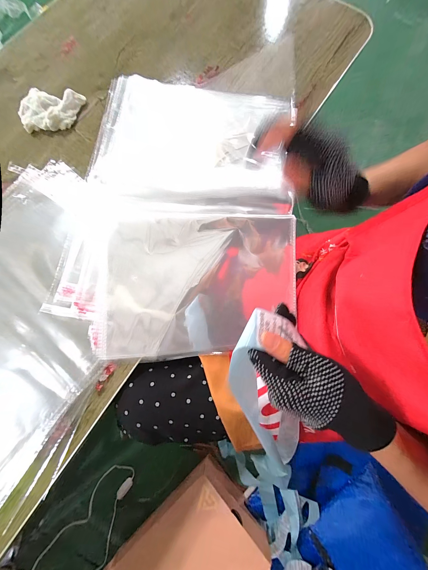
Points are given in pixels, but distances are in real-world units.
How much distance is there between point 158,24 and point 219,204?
1.382 feet

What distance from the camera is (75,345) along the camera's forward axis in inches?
12.78

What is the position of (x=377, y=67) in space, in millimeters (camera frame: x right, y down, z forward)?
(807, -1072, 1082)

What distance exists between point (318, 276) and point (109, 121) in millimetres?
462

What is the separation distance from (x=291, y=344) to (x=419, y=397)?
4.14 inches

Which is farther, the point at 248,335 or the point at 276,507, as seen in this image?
the point at 276,507

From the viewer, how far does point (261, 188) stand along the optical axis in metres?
0.361

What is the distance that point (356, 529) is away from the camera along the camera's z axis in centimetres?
63.4

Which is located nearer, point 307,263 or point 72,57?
point 307,263

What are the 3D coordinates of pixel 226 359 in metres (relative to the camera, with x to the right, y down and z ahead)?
(0.019, 0.117, 0.344)

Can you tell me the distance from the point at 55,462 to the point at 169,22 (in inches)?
31.57

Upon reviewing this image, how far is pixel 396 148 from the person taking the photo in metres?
0.951

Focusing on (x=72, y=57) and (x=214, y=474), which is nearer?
(x=72, y=57)

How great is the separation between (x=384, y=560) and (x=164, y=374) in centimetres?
88.0

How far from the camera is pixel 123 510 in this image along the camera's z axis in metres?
0.670

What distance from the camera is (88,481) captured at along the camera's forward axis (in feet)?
2.294

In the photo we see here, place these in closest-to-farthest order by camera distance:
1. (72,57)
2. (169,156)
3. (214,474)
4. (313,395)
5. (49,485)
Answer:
(313,395), (49,485), (169,156), (72,57), (214,474)

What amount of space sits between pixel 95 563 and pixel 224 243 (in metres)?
1.025

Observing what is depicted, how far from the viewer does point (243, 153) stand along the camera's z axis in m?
0.371

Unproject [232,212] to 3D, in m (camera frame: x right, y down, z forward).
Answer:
(0.031, -0.117, 0.356)

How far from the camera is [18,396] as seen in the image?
1.011 ft

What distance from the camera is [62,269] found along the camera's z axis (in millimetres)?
347

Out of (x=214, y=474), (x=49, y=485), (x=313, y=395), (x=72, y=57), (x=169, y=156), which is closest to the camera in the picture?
(x=313, y=395)
